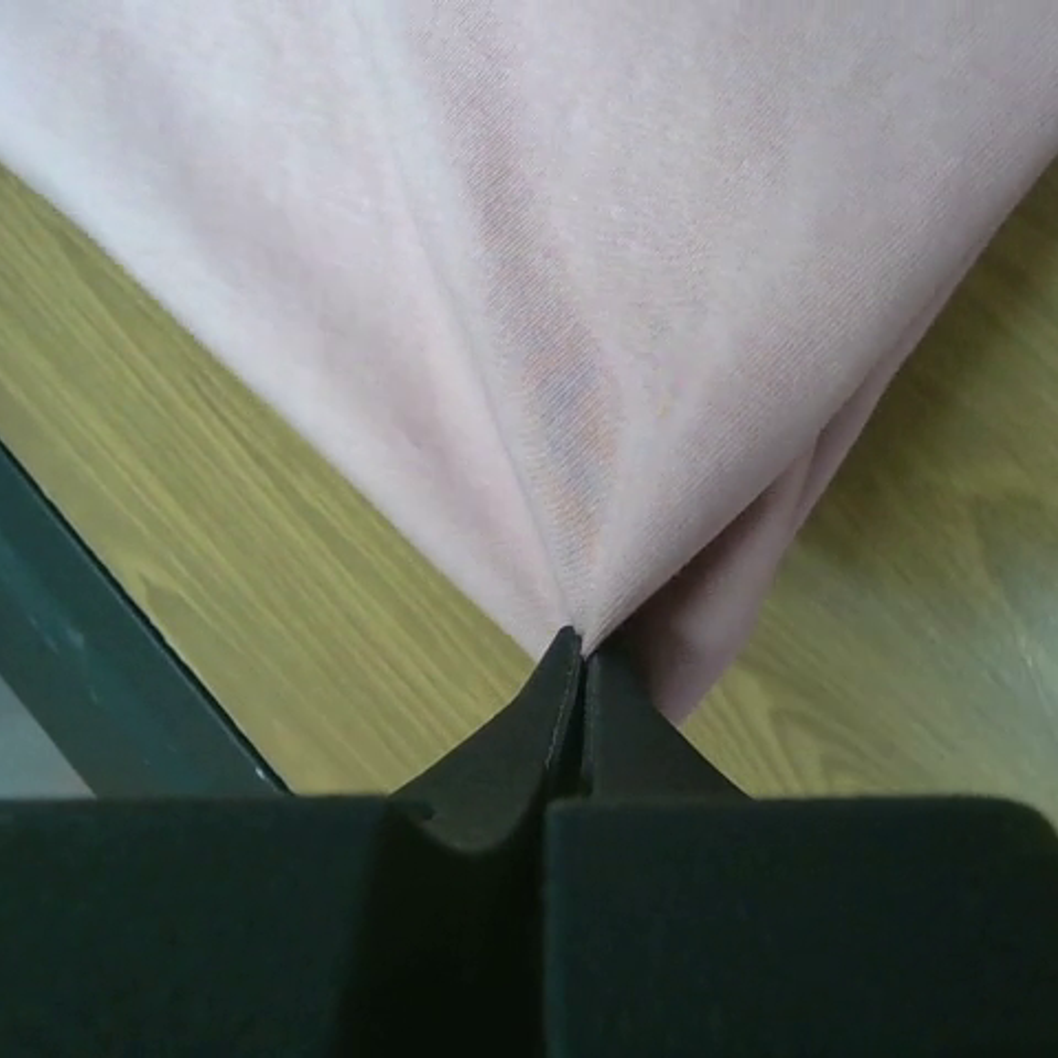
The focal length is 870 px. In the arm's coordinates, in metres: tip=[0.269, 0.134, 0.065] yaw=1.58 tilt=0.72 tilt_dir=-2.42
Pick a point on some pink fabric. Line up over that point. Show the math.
Pink fabric: pixel (585, 274)
Where the gripper would land: (718, 546)
Gap right in the image ~ -0.016 m
Gap up in the image ~ 0.060 m
Image right, in the arm's axes = (cos(yaw), sin(yaw)) = (cos(1.58), sin(1.58)) = (-0.009, 1.000)
Image up, in the arm's axes = (-sin(yaw), cos(yaw)) = (-1.000, -0.009)
Move = gap right * image right + gap up * image up = -0.016 * (-0.009, 1.000) + 0.060 * (-1.000, -0.009) = (-0.060, -0.017) m
Target = tip + move = (0.269, 0.134) + (-0.060, -0.017) = (0.209, 0.117) m
Length of the move = sqrt((-0.060)**2 + (-0.017)**2) = 0.062 m
Lined up to begin with (within 0.02 m)? 0.062 >= 0.02, so no
